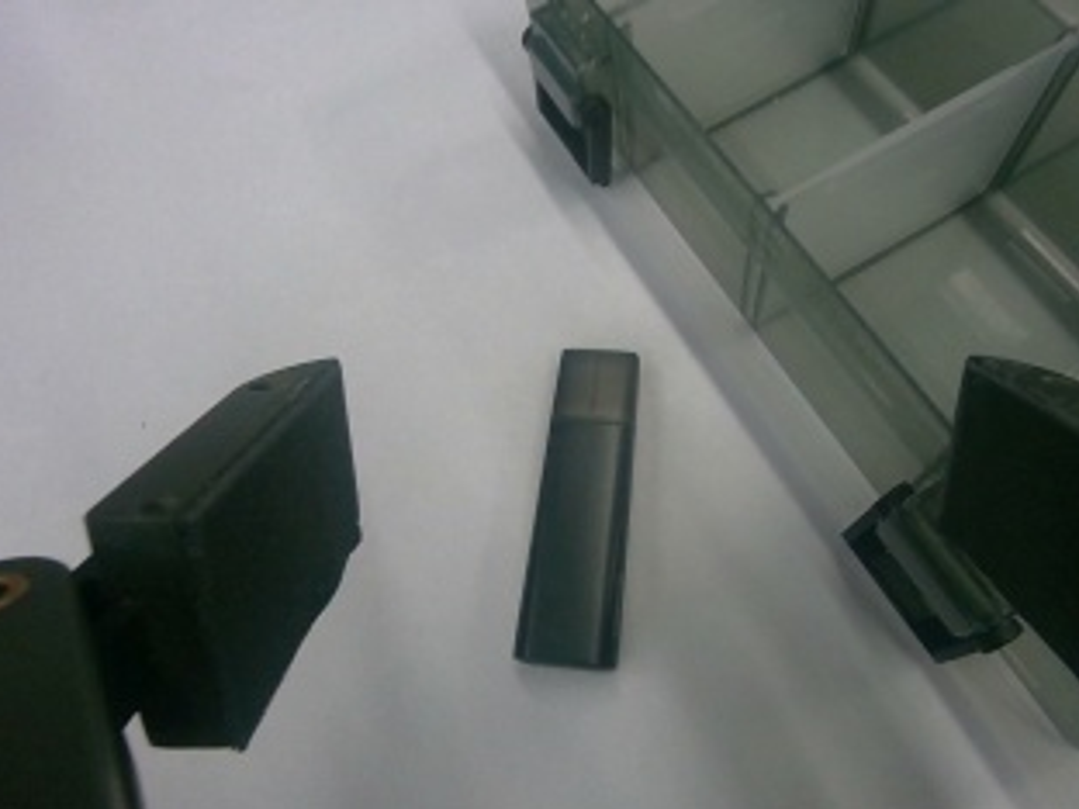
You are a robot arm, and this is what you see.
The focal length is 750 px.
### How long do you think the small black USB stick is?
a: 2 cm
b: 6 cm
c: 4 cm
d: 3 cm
b: 6 cm

